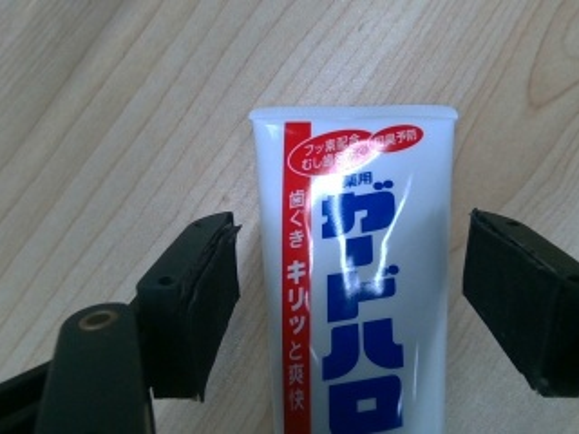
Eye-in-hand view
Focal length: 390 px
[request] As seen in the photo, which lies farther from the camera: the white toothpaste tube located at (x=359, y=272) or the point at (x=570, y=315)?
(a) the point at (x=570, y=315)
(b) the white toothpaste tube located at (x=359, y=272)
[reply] b
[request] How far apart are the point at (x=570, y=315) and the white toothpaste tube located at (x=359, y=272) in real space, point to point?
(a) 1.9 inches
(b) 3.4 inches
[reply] a
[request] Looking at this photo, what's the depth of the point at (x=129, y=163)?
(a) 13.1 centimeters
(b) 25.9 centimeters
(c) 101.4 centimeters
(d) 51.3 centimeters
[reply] a
